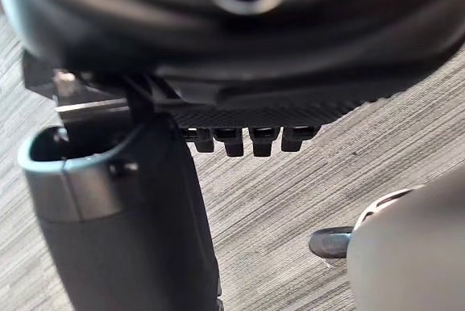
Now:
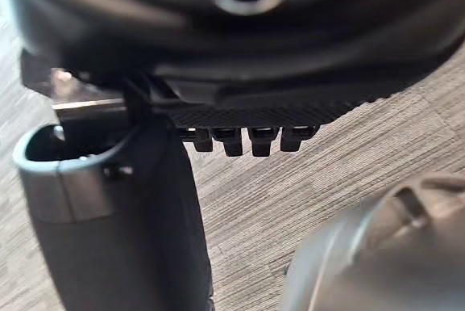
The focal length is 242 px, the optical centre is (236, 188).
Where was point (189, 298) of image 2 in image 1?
on the gripper
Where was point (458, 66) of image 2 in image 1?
hidden
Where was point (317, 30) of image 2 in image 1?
on the gripper
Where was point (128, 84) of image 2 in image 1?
on the gripper
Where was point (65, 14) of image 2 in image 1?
on the gripper
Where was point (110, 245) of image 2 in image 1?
on the gripper
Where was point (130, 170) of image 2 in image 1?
on the gripper
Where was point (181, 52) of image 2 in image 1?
on the gripper
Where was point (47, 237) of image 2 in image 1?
on the gripper
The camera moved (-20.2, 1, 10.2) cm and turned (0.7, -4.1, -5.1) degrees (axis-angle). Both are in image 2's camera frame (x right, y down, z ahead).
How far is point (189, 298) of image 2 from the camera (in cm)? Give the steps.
In image 1: it moves with the camera, so can't triangulate
Depth by eye ≈ 5.9 cm
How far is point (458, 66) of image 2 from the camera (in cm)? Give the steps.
In image 1: hidden, so can't triangulate
Depth by eye ≈ 51.3 cm
